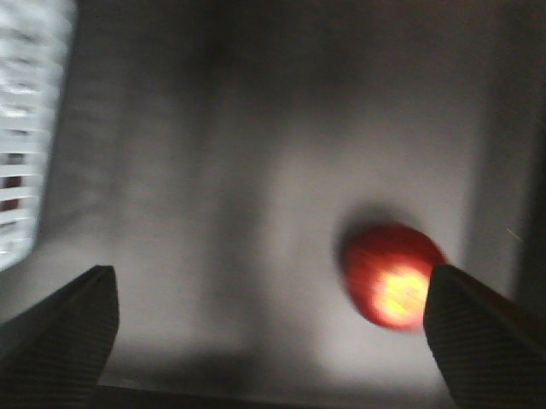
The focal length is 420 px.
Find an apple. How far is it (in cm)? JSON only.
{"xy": [392, 278], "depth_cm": 27.6}
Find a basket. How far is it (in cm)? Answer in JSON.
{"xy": [26, 127], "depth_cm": 28.4}
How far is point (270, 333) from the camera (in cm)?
35.3
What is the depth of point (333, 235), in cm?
34.8
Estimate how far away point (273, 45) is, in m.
0.341
